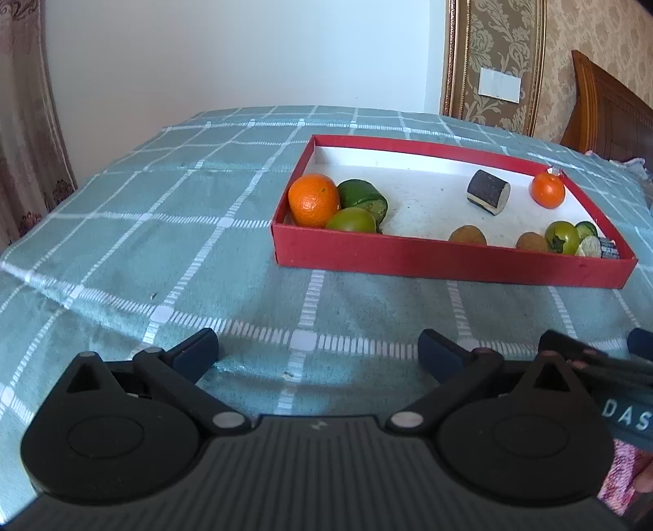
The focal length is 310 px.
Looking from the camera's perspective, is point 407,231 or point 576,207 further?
point 576,207

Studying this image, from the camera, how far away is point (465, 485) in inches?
1.51

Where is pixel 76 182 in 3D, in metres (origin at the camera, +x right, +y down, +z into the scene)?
(-0.850, -0.268, 0.794)

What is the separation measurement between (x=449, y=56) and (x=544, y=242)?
2.429ft

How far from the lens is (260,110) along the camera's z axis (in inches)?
23.86

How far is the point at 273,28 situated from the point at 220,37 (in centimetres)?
14.8

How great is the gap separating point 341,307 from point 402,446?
0.125 m

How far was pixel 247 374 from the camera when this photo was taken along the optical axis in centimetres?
14.1

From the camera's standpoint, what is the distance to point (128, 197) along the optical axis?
0.974ft

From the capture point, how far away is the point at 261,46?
676mm

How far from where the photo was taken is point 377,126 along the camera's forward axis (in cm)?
48.0

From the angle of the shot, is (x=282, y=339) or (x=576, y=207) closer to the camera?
(x=282, y=339)

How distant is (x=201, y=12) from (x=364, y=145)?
27.93 inches

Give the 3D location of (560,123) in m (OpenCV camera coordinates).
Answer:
(0.978, -0.543, 0.838)

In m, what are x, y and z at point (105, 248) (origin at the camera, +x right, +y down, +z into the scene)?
(-0.188, -0.009, 0.222)

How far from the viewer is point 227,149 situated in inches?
15.55

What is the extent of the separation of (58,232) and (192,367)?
29.0 centimetres

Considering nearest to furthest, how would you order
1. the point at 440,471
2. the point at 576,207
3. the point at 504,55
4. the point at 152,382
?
the point at 440,471
the point at 152,382
the point at 576,207
the point at 504,55

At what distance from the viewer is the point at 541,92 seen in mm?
763

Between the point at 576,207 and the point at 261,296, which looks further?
the point at 576,207

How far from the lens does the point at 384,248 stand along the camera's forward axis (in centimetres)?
17.8

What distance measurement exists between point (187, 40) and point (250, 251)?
790 millimetres

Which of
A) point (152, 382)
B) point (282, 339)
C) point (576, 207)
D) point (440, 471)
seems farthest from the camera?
point (576, 207)
